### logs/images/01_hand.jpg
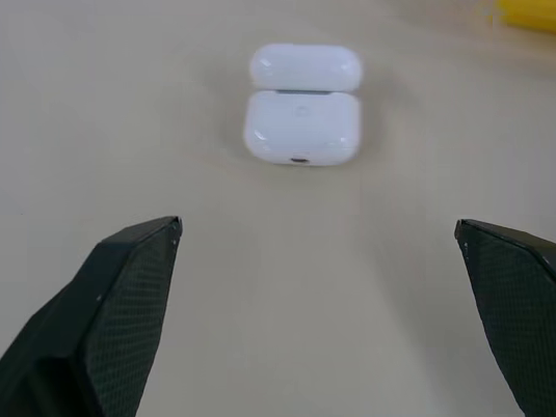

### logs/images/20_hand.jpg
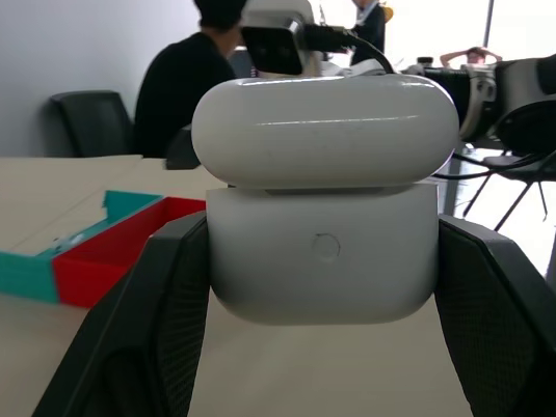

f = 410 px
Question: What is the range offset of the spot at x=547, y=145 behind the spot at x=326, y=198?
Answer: 27.2 cm

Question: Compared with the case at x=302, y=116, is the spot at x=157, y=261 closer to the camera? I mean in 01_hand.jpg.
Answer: yes

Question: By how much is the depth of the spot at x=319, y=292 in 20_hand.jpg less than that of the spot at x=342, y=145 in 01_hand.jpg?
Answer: 11.6 cm

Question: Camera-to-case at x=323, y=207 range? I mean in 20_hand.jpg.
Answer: 8.4 cm

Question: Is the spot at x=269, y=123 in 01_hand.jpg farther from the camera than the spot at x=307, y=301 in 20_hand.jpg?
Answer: yes

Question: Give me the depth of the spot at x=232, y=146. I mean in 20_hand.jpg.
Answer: 8.1 cm

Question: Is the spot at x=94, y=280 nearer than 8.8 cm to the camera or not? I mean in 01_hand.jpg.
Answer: yes

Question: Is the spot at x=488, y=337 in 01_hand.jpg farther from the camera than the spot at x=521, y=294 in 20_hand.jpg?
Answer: yes

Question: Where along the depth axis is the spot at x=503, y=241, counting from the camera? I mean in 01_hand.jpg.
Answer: 8.0 cm

